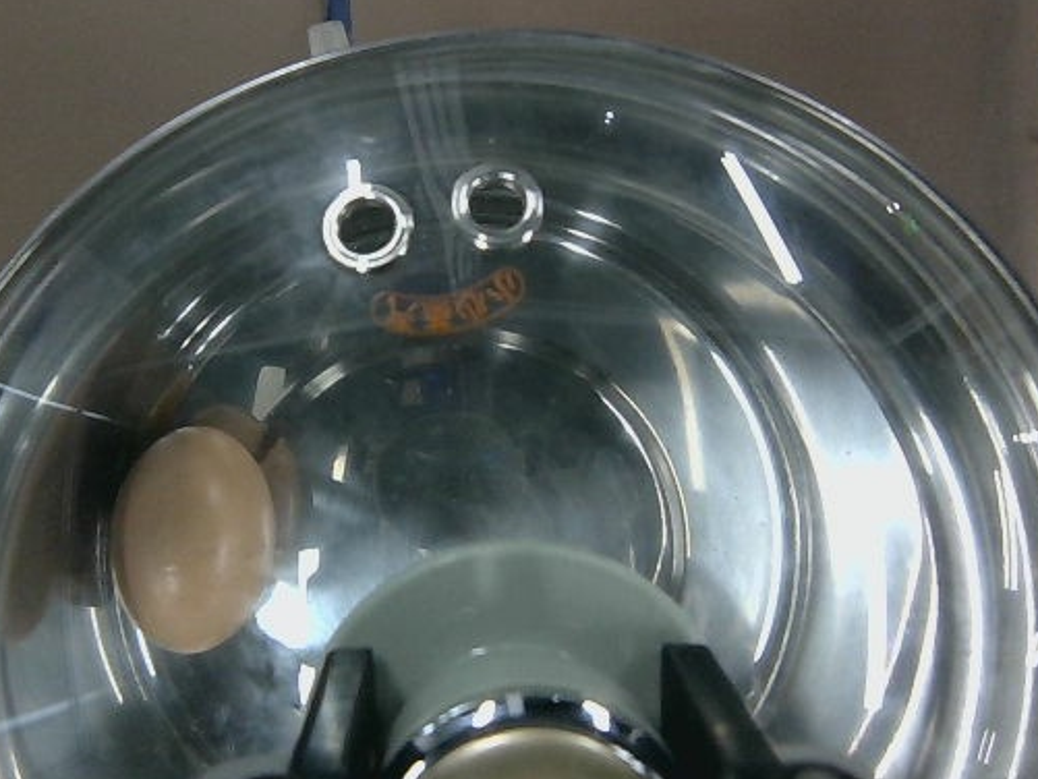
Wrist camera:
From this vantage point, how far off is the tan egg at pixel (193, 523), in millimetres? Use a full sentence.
Along the camera's viewing axis, the tan egg at pixel (193, 523) is 241 mm out.
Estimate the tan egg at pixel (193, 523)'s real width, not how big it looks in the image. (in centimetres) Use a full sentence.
The real-world width of the tan egg at pixel (193, 523) is close to 3.9 cm.
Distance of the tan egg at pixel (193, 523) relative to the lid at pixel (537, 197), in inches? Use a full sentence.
The estimated distance from the tan egg at pixel (193, 523) to the lid at pixel (537, 197) is 4.6 in.
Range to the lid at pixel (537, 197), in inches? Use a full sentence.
In this image, the depth of the lid at pixel (537, 197) is roughly 8.6 in.
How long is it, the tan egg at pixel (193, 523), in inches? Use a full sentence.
From one end to the other, the tan egg at pixel (193, 523) is roughly 2.3 in.
